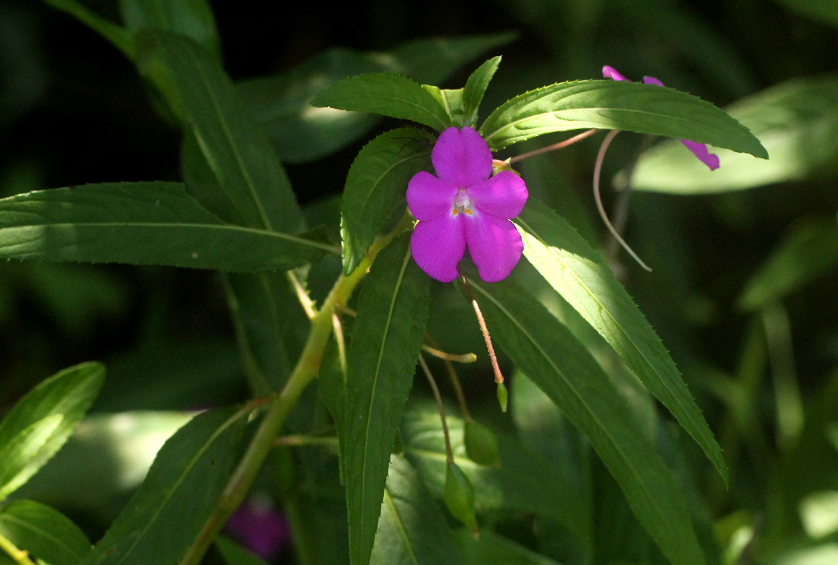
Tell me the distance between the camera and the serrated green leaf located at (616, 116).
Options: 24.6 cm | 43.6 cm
24.6 cm
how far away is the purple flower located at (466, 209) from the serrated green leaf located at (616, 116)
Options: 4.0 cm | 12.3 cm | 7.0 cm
4.0 cm
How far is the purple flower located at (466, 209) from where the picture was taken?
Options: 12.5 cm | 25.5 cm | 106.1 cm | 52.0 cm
25.5 cm
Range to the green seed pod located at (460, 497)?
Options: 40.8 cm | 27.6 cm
27.6 cm
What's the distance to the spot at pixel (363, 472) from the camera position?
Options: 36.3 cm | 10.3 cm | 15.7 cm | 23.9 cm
23.9 cm
